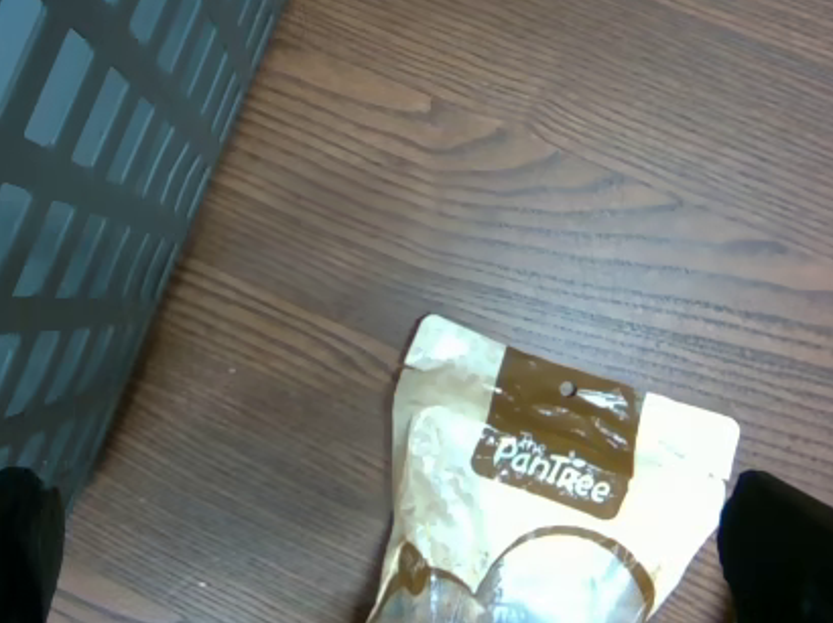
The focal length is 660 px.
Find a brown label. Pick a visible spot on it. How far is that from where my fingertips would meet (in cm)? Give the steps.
Where the fingertips would meet: pixel (361, 509), depth ≈ 9.5 cm
Brown label: pixel (557, 445), depth ≈ 30.2 cm
Ahead = object depth - fingertip depth = 30.2 - 9.5 = 20.7 cm
Right of the fingertips ≈ 8.8 cm
Down from the fingertips ≈ 4.4 cm
Straight-line distance = √(ahead² + right² + down²) = √(20.7² + 8.8² + 4.4²) = 22.9 cm
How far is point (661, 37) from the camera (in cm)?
33.1
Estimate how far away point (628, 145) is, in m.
0.327
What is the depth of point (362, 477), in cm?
32.1
